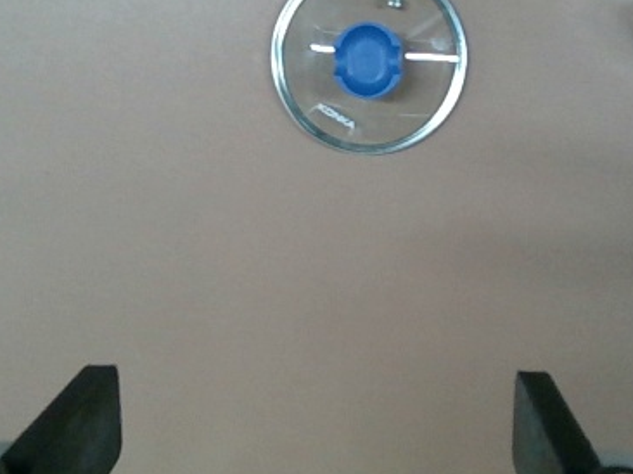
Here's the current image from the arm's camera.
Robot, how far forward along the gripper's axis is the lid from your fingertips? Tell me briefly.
Around 16 in to go.

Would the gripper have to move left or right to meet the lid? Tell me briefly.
It's right for the lid.

